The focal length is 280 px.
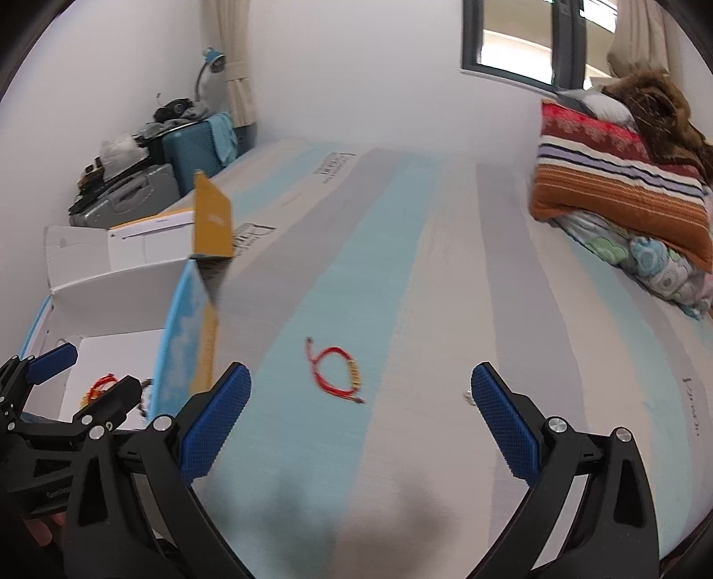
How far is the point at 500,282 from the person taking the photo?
1.570 ft

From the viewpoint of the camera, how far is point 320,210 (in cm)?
69.2

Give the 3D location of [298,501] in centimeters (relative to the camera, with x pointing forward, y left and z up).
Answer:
(20.7, 6.5, -21.0)

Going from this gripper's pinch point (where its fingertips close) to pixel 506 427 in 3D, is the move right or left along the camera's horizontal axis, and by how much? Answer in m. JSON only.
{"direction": "right", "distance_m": 0.048}

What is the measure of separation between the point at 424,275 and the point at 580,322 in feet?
1.056

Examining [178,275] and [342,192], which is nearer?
[178,275]

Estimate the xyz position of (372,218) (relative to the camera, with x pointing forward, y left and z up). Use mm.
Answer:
(661, -20, 177)

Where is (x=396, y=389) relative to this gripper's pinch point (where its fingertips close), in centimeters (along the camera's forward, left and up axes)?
(17.8, -3.7, -8.0)

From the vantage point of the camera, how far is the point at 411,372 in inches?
12.84

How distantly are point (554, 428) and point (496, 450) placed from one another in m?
0.245

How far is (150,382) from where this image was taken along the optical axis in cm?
28.2

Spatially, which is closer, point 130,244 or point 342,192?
point 130,244

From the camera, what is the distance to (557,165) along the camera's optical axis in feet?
1.977

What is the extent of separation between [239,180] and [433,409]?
944 millimetres

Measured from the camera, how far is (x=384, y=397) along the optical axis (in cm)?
29.9

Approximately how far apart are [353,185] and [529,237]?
0.545 meters

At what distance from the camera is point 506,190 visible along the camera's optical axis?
83.5 cm

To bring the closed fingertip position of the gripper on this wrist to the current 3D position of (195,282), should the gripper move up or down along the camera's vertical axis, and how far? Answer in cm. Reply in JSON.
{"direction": "up", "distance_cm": 4.6}

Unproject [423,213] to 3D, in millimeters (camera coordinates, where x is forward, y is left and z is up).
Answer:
(688, -154, 201)

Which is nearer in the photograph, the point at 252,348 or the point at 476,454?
the point at 476,454

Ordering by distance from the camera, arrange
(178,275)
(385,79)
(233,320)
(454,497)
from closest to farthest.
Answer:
(454,497) → (178,275) → (233,320) → (385,79)

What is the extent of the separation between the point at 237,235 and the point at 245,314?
11.29 inches

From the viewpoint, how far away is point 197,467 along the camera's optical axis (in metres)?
0.057

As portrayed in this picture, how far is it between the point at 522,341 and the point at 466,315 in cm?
10.0

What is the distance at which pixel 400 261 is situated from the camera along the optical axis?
51.9 centimetres

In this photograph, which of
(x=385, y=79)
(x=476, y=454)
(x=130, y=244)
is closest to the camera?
(x=476, y=454)

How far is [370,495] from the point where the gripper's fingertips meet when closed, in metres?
0.187
